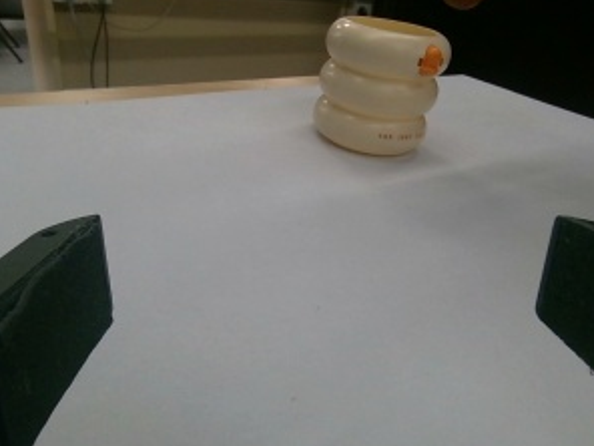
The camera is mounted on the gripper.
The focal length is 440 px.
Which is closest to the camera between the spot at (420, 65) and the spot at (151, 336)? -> spot at (151, 336)
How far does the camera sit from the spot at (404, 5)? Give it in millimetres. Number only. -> 1392
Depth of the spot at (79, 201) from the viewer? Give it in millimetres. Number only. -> 254
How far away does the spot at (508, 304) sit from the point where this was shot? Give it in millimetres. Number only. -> 235
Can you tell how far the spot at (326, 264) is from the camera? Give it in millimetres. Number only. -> 239
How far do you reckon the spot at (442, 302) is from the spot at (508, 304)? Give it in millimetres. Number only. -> 38
